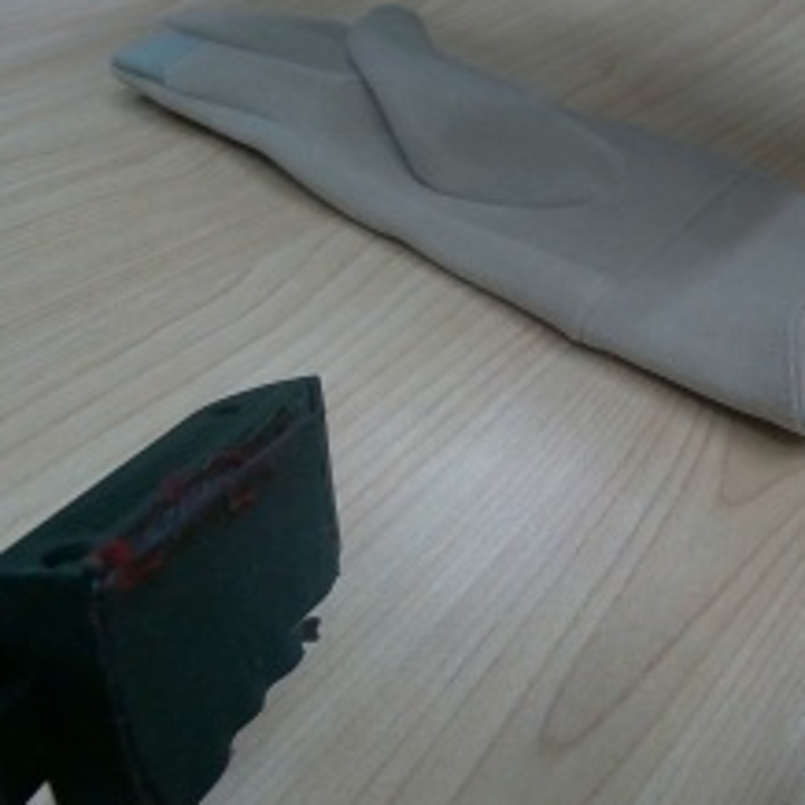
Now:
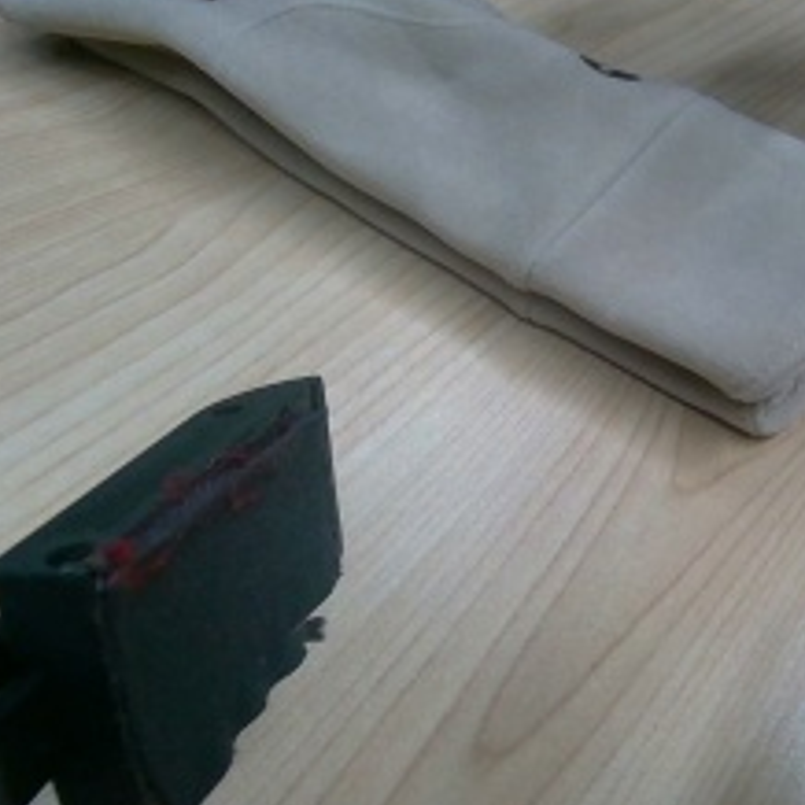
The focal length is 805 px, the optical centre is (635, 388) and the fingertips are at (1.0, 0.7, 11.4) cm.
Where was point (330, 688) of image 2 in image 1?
[406, 686]
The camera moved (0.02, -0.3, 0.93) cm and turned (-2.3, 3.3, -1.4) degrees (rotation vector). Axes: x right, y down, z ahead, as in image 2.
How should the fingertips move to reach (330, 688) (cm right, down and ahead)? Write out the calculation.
Match in image 1: (406, 686)
Lens distortion: small
With the camera's turn undone = (406, 686) rotated by (2.3, -3.3, 1.4) degrees = (352, 649)
Shift in y = 649 − 688 = -39 px
Pixels from centre = 649 − 388 = 261 px
Depth = (focal length × move down − pixels from centre × move ahead) / shift = (805 × (-0.3) − 261 × 0.93) / (-39) = (-241.5 − 242.73) / (-39) = -484.23 / (-39) = 12.4 cm
Right of the camera = (x − centre x) × depth / focal length = (330 − 635) × 12.4 / 805 = -4.7 cm
Down from the camera = (y − centre y) × depth / focal length = (688 − 388) × 12.4 / 805 = 4.6 cm
From the fingertips = (right, down, depth) − fingertips = (-4.7, 4.6, 12.4) − (1.0, 0.7, 11.4) = (-5.7, 3.9, 1.0) cm
Between the fingers? no
